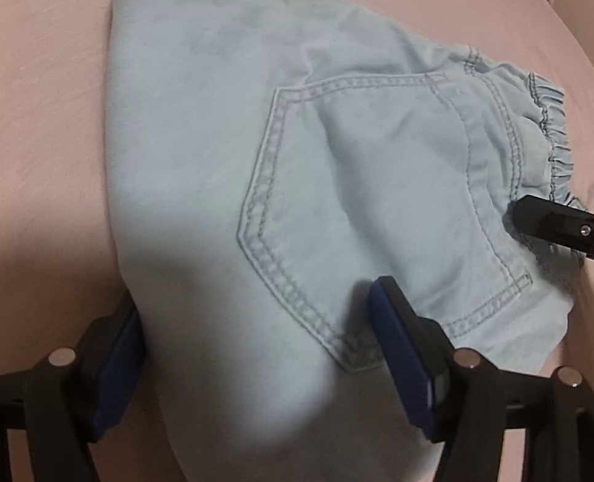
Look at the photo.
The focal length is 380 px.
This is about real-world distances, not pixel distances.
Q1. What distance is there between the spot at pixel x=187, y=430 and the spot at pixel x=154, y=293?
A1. 4.0 cm

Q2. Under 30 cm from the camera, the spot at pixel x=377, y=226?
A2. Yes

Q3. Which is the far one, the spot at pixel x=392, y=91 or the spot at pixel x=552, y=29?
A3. The spot at pixel x=552, y=29

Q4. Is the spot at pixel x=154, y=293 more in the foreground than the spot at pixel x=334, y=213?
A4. Yes

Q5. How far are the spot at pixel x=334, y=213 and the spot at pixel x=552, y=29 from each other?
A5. 65.3 cm

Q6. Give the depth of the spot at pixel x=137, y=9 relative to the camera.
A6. 10.6 cm

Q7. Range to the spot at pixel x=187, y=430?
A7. 9.0 cm

